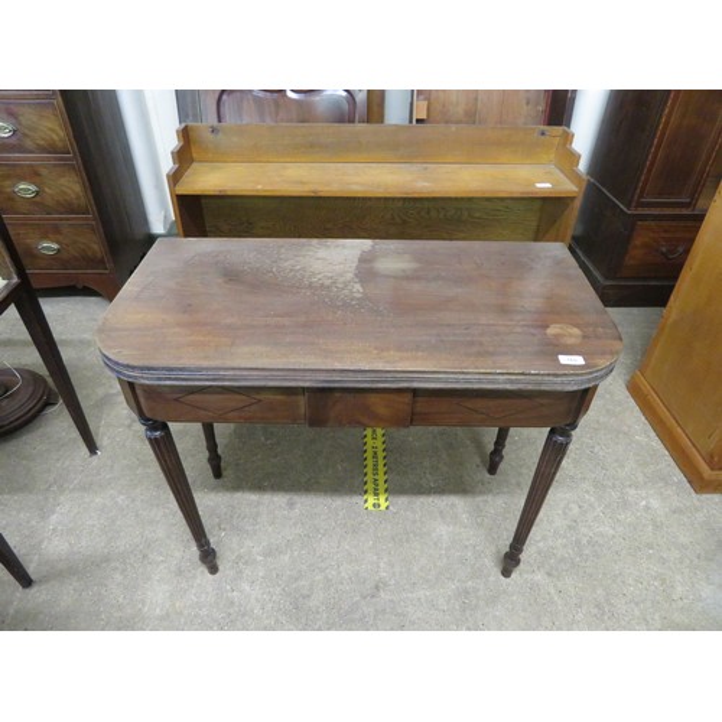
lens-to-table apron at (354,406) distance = 4 ft
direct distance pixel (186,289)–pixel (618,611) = 4 ft
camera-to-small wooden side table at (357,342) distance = 4 ft
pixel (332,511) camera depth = 5 ft
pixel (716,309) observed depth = 5 ft
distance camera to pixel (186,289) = 4 ft
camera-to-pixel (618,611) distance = 5 ft
